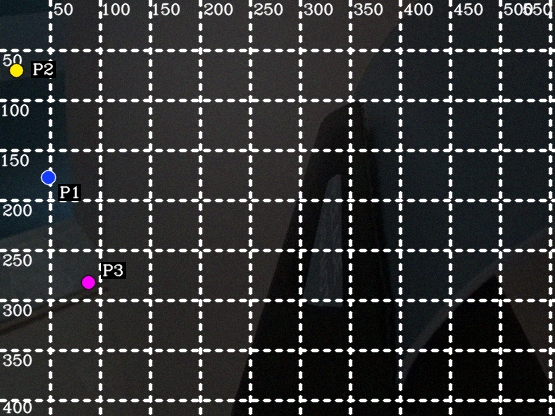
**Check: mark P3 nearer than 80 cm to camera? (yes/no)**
No.

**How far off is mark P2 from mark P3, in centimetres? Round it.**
99 cm.

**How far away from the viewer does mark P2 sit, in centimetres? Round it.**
197 cm.

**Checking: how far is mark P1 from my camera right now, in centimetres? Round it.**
158 cm.

